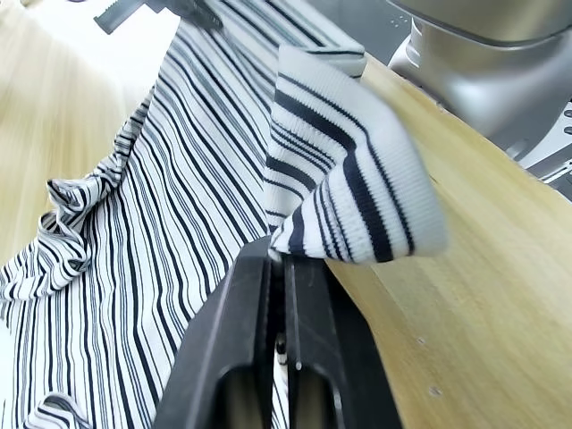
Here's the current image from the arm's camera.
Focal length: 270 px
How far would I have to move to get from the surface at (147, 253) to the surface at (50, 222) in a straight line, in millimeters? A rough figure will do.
115
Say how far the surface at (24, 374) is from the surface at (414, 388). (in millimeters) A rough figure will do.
287
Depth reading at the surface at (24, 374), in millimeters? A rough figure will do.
213
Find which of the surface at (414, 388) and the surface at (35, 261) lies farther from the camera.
surface at (35, 261)
